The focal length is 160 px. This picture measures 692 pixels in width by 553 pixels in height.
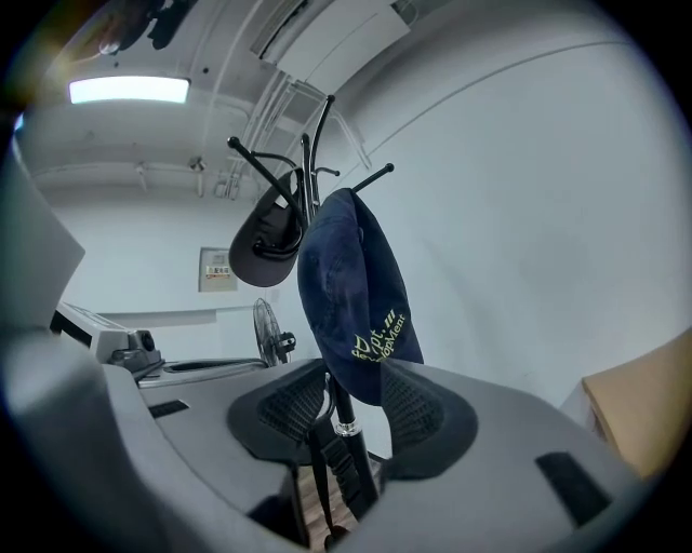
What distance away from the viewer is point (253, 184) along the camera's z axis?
1.918 meters

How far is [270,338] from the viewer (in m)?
1.114

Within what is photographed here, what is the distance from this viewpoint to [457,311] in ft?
1.927

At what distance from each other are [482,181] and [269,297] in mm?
2325

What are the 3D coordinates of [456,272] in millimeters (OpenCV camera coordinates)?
(446, -11, 604)

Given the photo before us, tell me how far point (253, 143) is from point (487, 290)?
2.366m

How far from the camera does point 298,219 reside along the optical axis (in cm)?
31.8

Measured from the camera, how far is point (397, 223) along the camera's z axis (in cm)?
81.8

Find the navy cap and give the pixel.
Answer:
(353, 291)

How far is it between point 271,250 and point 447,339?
0.724 metres

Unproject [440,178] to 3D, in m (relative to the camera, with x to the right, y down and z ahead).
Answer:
(0.440, -0.462, 0.656)

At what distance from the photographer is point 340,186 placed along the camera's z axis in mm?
1164

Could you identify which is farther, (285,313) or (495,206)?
(285,313)

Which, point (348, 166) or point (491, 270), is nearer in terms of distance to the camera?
point (491, 270)

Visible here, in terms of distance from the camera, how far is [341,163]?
1162 mm

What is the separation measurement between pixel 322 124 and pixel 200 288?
2.051 meters

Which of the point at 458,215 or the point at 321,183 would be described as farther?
the point at 321,183

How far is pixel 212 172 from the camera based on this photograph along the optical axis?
1.484m
